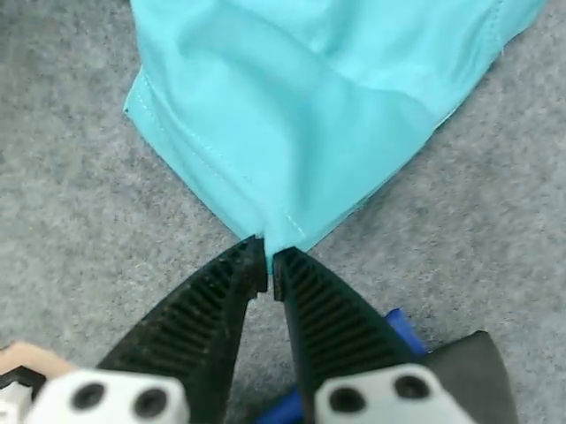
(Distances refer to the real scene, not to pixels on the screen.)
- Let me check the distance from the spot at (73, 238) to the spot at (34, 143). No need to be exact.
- Somewhere around 5 cm.
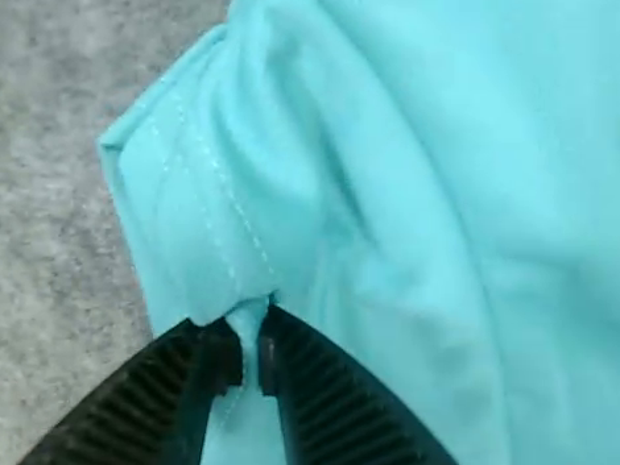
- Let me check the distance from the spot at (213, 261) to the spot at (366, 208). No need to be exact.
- Somewhere around 3 cm.
